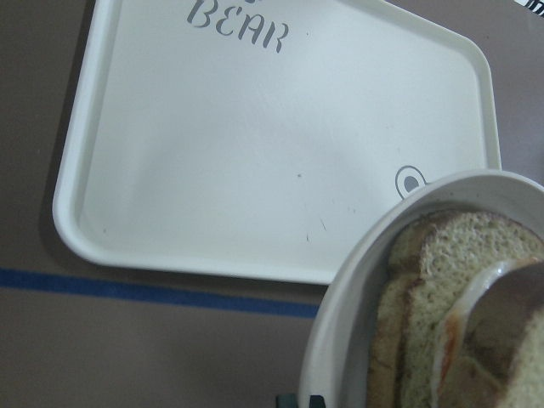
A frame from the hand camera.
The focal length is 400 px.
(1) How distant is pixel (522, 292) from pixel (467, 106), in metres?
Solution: 0.310 metres.
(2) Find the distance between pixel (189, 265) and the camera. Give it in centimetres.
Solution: 25.4 centimetres.
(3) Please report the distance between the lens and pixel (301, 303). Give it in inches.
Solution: 11.3 inches.
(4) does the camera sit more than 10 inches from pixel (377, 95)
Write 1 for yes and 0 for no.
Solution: 1
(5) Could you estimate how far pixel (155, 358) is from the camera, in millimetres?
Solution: 240 millimetres.
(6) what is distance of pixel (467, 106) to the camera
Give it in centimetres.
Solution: 40.5 centimetres.
